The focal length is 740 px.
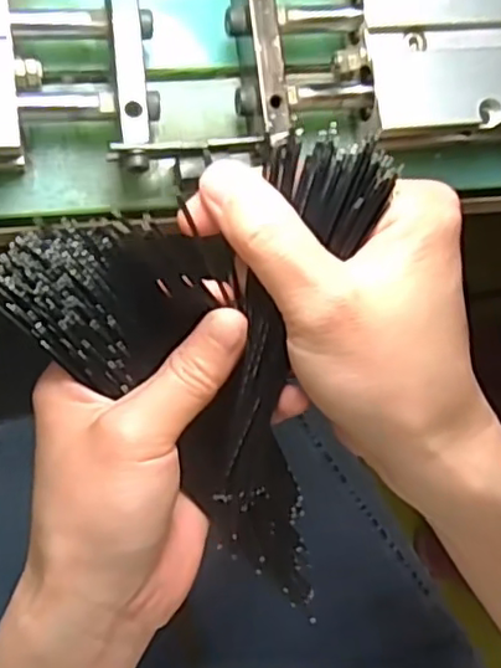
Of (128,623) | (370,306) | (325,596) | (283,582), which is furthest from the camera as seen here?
(325,596)

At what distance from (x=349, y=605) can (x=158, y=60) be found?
1.023 feet

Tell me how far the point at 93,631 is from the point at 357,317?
0.406 feet

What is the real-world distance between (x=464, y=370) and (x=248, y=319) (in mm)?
65

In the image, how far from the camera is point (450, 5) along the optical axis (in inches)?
9.21

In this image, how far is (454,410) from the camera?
0.216m

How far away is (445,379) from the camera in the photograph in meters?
0.213

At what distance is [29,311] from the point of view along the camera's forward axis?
22.8cm

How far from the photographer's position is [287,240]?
0.668 ft

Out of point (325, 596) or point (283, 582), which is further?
point (325, 596)

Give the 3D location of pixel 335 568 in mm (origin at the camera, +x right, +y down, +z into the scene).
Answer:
(47, 133, 412)

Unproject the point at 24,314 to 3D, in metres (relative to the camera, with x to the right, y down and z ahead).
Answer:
(-0.072, -0.006, 0.229)

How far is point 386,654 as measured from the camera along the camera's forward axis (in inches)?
16.52

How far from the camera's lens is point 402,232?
0.213 metres

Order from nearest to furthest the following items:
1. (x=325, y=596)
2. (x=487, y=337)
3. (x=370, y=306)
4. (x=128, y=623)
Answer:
(x=370, y=306) → (x=128, y=623) → (x=325, y=596) → (x=487, y=337)

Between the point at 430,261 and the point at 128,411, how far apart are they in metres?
0.097

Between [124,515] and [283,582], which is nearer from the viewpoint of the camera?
[124,515]

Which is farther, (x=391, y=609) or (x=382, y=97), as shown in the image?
(x=391, y=609)

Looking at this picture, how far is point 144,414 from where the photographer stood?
217 mm

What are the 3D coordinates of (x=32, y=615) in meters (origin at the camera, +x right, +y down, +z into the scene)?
(-0.066, 0.086, 0.215)

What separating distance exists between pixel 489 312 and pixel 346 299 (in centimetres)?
78.5

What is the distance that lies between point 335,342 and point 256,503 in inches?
3.11

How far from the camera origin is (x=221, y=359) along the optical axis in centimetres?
22.6
